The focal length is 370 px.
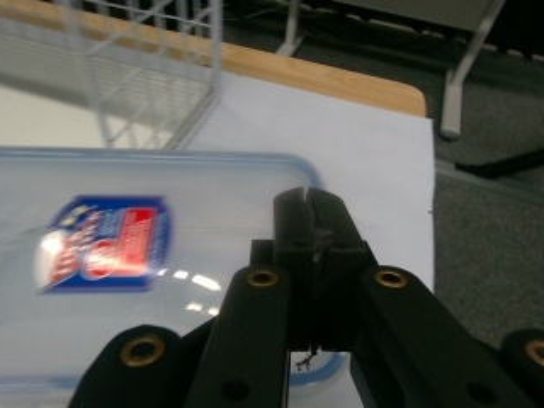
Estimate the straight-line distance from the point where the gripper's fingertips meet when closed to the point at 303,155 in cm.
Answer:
21.2

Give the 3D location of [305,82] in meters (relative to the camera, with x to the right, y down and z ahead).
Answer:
(0.038, -0.142, 0.430)

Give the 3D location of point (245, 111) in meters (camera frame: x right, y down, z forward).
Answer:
(-0.025, -0.088, 0.350)

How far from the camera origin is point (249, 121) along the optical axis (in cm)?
34.0

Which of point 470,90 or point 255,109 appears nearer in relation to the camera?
point 255,109

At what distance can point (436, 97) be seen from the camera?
1.637m

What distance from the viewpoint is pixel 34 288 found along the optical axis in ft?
0.710

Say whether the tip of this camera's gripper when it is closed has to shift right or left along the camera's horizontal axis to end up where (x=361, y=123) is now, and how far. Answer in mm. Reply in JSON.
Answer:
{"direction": "right", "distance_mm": 78}

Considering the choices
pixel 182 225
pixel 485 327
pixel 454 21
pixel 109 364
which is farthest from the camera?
pixel 454 21

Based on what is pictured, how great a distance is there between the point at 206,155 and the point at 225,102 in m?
0.091

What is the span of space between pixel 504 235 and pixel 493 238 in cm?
4.5

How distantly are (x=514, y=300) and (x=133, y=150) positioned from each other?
1.130 meters

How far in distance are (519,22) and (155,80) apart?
7.889 ft

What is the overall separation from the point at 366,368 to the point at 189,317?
16.0 centimetres

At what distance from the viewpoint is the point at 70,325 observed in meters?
0.204

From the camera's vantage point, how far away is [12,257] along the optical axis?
0.227 metres

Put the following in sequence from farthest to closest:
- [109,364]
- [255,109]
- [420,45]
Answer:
1. [420,45]
2. [255,109]
3. [109,364]

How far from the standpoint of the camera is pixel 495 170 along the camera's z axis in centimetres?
131.8

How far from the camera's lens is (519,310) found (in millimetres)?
1013

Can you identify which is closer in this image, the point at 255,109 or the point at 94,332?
the point at 94,332

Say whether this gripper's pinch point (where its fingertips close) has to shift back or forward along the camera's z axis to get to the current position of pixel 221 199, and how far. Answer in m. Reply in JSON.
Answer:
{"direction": "forward", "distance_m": 0.159}

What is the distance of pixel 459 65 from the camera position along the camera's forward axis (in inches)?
64.20

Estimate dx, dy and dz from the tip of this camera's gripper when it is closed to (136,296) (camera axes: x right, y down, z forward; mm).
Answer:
(-88, 49, 106)

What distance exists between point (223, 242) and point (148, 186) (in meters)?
0.070

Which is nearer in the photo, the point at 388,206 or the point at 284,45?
the point at 388,206

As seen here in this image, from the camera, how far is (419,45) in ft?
6.431

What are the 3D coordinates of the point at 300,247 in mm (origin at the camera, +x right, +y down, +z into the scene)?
(6, 9, 81)
